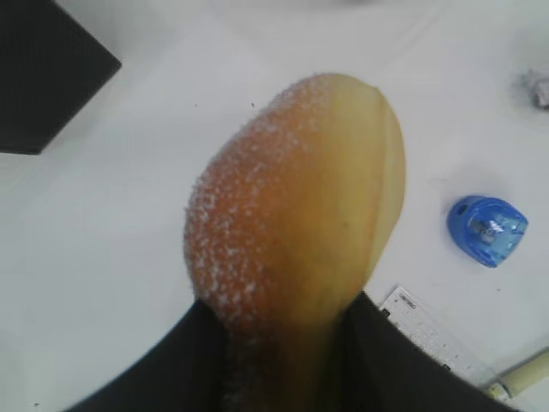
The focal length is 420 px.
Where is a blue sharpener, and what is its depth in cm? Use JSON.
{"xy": [486, 228], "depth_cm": 24.1}
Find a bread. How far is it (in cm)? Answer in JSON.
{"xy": [296, 233], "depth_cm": 8.7}
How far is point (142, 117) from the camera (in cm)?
24.0
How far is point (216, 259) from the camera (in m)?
0.088
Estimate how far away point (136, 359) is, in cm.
25.0
